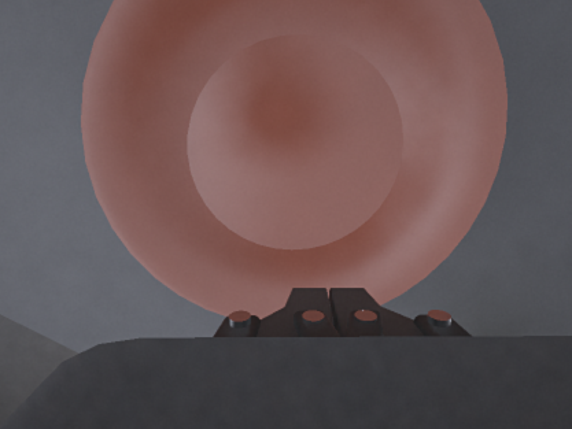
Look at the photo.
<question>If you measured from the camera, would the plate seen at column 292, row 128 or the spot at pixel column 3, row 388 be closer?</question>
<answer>The plate seen at column 292, row 128</answer>
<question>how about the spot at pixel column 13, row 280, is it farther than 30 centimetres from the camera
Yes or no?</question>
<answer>No</answer>
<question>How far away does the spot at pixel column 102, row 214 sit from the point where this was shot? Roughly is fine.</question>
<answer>18 centimetres</answer>
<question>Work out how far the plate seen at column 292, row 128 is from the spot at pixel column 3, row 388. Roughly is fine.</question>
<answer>147 centimetres</answer>
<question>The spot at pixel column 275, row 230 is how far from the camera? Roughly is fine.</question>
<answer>19 centimetres</answer>
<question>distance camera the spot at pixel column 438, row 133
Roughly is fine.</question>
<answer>17 centimetres</answer>
